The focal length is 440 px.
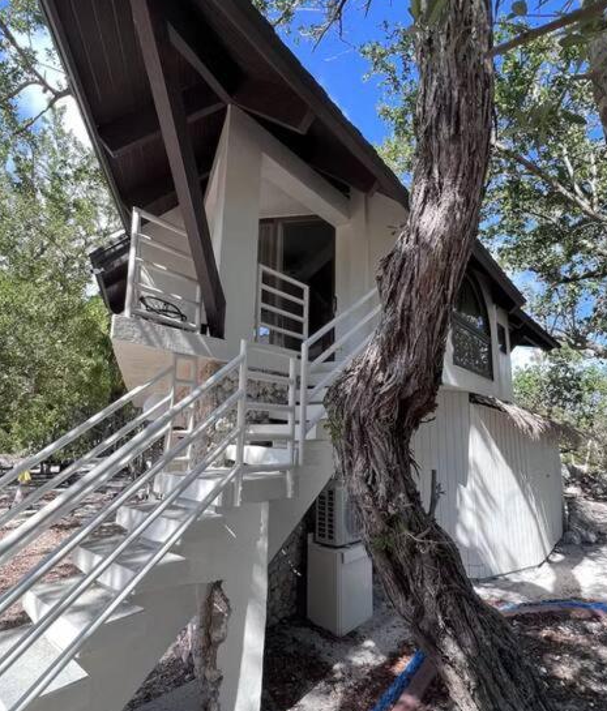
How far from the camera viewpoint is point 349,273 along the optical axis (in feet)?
22.0

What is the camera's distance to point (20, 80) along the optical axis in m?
8.42

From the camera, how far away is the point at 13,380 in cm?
1346

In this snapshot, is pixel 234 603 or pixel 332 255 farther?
pixel 332 255

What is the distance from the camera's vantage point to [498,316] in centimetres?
1061

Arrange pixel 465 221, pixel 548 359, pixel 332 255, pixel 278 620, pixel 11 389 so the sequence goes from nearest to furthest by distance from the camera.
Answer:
pixel 465 221 < pixel 278 620 < pixel 332 255 < pixel 11 389 < pixel 548 359

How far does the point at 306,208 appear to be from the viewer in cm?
711

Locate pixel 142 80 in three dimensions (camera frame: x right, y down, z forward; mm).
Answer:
(-1902, -3257, 5154)

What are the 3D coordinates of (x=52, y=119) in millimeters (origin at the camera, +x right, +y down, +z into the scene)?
(-8588, -8090, 14863)

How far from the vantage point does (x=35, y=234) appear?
1479 centimetres

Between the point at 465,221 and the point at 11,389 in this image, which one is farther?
the point at 11,389

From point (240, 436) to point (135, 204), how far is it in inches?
222

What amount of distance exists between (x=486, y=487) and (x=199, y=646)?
5.95 m

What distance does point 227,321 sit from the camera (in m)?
4.99

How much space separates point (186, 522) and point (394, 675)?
3.14 metres

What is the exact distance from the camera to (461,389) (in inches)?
288

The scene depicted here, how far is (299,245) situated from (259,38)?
14.4ft

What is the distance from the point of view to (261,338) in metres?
6.84

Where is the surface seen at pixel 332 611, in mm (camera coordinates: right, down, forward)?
(344, 3116, 5429)

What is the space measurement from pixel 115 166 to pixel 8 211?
35.9 ft

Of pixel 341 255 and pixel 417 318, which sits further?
pixel 341 255

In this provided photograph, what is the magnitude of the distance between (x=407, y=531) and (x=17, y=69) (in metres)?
10.6

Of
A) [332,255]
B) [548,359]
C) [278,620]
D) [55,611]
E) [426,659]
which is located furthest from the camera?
[548,359]
